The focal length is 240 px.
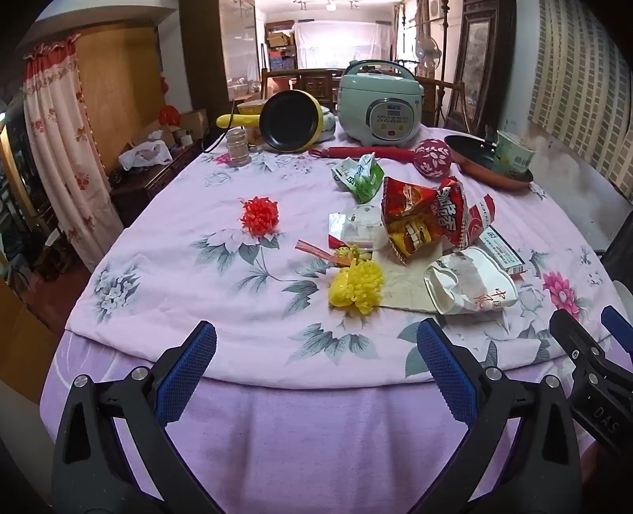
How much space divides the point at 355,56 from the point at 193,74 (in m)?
3.47

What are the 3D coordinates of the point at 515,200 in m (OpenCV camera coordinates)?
(0.424, -0.114, 0.386)

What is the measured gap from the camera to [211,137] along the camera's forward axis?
202.3cm

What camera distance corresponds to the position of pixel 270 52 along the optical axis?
364.2 centimetres

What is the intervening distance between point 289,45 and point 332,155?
198.15 inches

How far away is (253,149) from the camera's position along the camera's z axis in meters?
0.56

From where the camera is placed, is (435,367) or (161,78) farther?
(161,78)

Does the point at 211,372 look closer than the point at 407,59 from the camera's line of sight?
Yes

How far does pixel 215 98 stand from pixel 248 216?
2260mm

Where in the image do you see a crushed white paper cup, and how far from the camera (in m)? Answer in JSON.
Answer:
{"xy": [469, 285], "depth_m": 0.217}

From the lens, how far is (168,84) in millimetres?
1632

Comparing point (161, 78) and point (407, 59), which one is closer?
point (161, 78)

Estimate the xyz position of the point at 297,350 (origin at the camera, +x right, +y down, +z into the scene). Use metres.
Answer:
(-0.017, 0.083, 0.196)

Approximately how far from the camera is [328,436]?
14.6cm

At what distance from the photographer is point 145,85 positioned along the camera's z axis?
1374 mm

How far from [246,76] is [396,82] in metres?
2.58

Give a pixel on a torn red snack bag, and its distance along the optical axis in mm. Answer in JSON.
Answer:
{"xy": [419, 216], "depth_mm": 230}

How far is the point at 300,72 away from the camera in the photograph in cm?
98.0

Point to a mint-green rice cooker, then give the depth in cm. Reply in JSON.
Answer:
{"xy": [382, 104], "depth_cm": 44.1}

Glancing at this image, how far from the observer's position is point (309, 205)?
14.00 inches

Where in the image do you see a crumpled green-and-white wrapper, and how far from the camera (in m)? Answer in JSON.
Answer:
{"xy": [362, 176], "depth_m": 0.338}
